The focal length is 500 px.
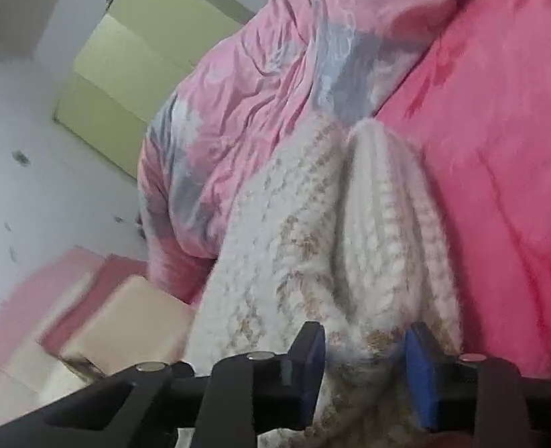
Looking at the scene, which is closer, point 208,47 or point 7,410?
point 7,410

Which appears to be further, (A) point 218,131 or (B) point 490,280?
(A) point 218,131

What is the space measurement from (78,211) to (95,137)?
55.6cm

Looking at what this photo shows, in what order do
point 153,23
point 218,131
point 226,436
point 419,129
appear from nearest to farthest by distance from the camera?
point 226,436, point 419,129, point 218,131, point 153,23

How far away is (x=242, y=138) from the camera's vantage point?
1128 mm

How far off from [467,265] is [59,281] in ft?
6.40

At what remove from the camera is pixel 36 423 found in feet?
0.22

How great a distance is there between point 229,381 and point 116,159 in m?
2.86

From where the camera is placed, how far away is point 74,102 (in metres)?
2.65

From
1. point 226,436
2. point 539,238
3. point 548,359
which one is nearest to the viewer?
point 226,436

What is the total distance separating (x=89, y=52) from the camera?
2.48 meters

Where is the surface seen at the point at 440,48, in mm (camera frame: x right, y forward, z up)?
(209, 600, 231)

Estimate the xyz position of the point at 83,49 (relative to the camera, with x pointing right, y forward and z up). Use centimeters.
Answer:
(-107.8, 247.8, 92.9)

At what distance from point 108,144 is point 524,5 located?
8.644 feet

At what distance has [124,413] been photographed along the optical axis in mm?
74

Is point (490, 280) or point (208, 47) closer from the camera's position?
point (490, 280)

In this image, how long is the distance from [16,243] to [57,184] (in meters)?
0.51

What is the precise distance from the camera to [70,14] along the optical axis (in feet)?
9.42

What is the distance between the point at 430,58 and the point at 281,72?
49.0 cm

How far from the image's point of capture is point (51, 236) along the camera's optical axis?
215.2cm

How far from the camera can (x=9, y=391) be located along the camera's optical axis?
55.88 inches

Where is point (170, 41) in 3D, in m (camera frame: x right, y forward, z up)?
(-0.566, 2.429, 0.928)

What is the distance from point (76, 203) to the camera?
2.41 meters
